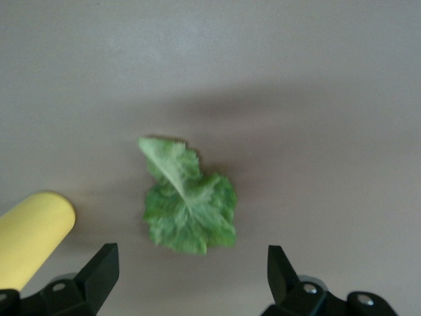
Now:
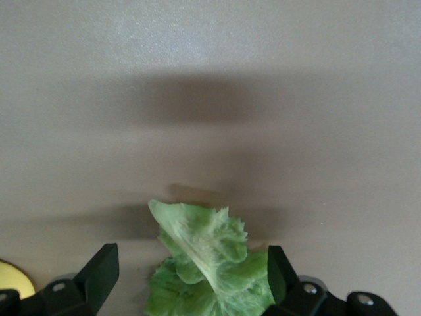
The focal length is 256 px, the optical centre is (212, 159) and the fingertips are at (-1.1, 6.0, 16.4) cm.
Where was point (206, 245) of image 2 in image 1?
[173, 166]
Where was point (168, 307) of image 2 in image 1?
[157, 215]
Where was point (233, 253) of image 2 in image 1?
[192, 172]
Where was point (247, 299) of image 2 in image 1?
[207, 207]
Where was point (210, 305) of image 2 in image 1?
[182, 209]
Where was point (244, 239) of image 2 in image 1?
[197, 162]
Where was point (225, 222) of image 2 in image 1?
[184, 151]
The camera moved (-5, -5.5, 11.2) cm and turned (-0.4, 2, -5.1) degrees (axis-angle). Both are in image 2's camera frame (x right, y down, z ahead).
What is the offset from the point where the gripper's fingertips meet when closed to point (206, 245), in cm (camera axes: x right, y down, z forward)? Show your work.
In image 1: (173, 166)
Lens distortion: small
Corrected for the turn = (173, 166) rotated by (0.4, -2, 5.1) degrees = (163, 160)
Parallax in y = 160 − 245 = -85 px
Pixels from centre = 160 − 159 = 1 px
Depth = (focal length × move down − pixels from centre × move ahead) ÷ parallax = (256 × (-5.5) − 1 × 11.2) ÷ (-85) = (-1408 − 11.2) ÷ (-85) = -1419.2 ÷ (-85) = 16.7 cm
Right of the camera = (x − centre x) × depth ÷ focal length = (206 − 212) × 16.7 ÷ 256 = -0.4 cm
Down from the camera = (y − centre y) × depth ÷ focal length = (245 − 159) × 16.7 ÷ 256 = 5.6 cm
From the fingertips = (right, down, depth) − fingertips = (-0.4, 5.6, 16.7) − (-1.1, 6.0, 16.4) = (0.7, -0.4, 0.3) cm
Between the fingers? yes
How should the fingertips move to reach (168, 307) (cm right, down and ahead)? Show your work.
In image 1: (157, 215)
Lens distortion: small
Corrected for the turn = (157, 215) rotated by (0.4, -2, 5.1) degrees = (143, 208)
Parallax in y = 208 − 307 = -99 px
Pixels from centre = 208 − 159 = 49 px
Depth = (focal length × move down − pixels from centre × move ahead) ÷ parallax = (256 × (-5.5) − 49 × 11.2) ÷ (-99) = (-1408 − 548.8) ÷ (-99) = -1956.8 ÷ (-99) = 19.8 cm
Right of the camera ≈ -3.4 cm
Down from the camera ≈ 11.6 cm
From the fingertips = (right, down, depth) − fingertips = (-3.4, 11.6, 19.8) − (-1.1, 6.0, 16.4) = (-2.3, 5.6, 3.4) cm
Between the fingers? no
